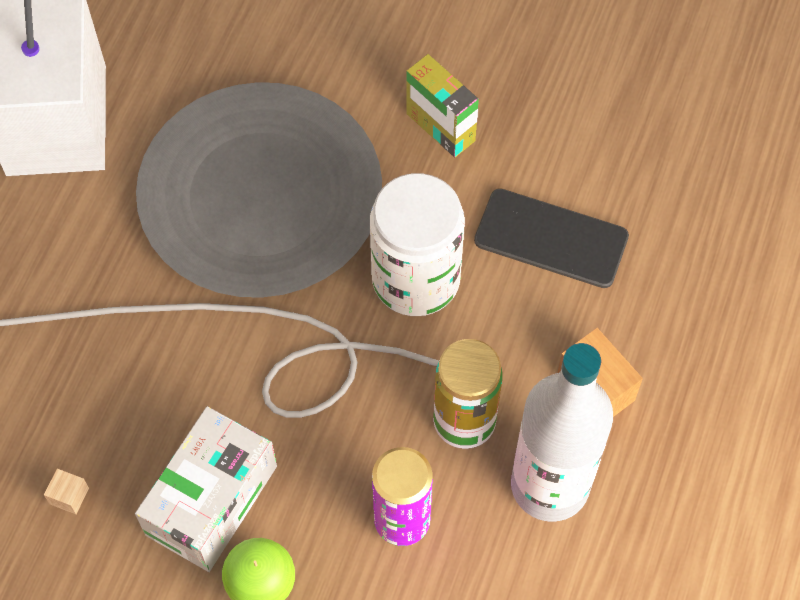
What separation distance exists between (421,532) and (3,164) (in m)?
0.584

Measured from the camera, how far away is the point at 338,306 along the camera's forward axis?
162.7cm

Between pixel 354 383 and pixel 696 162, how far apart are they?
1.435 ft

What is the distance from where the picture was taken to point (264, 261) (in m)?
1.642

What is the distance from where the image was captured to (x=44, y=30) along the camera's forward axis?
160.9cm

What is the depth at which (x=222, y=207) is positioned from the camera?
1.671 m

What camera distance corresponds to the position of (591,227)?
65.21 inches

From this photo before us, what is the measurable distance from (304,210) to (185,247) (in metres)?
0.129

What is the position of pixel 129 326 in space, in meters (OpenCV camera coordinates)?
(-0.272, 0.027, 1.618)

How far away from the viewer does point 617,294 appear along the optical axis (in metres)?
1.633

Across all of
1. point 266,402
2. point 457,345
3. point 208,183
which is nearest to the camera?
point 457,345

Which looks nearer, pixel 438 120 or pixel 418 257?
pixel 418 257

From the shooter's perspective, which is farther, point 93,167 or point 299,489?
point 93,167

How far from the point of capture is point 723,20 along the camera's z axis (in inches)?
69.91

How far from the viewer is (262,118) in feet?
5.616

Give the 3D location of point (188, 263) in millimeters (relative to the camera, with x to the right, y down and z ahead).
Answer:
(-214, -37, 1631)

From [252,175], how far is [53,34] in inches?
9.74
